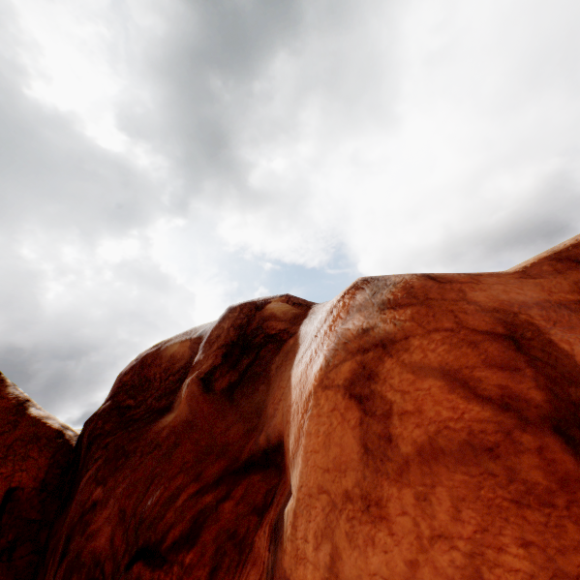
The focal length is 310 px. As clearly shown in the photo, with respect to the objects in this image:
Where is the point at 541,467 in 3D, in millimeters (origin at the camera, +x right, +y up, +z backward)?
(1789, -1268, -2192)

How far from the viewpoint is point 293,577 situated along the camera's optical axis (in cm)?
297

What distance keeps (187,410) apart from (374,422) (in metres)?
5.14

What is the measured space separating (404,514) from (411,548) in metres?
0.22

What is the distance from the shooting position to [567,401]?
98.1 inches

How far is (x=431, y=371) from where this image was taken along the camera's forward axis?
3163 mm

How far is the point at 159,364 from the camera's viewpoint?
11280 millimetres

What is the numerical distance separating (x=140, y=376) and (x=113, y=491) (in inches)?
212

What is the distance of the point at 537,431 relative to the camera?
233 cm

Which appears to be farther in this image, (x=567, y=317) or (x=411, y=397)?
(x=567, y=317)

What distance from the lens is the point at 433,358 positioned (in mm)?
3274

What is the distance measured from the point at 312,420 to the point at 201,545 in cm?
266

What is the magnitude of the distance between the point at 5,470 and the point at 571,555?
13.2 m

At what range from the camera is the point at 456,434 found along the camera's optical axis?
2.64m

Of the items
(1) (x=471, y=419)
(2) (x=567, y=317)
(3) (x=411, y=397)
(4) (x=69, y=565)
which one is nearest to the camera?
(1) (x=471, y=419)

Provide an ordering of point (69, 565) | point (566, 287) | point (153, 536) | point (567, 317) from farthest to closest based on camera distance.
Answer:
1. point (69, 565)
2. point (153, 536)
3. point (566, 287)
4. point (567, 317)

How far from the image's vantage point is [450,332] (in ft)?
11.3

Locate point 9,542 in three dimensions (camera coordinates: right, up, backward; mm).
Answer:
(-8024, -7253, -8753)

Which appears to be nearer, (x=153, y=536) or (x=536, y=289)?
(x=536, y=289)

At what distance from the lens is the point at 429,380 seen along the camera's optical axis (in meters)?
3.08

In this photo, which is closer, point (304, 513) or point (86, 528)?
point (304, 513)

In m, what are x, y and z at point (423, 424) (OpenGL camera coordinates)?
(1.24, -1.26, -2.86)

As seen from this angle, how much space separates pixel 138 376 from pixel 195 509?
8239mm
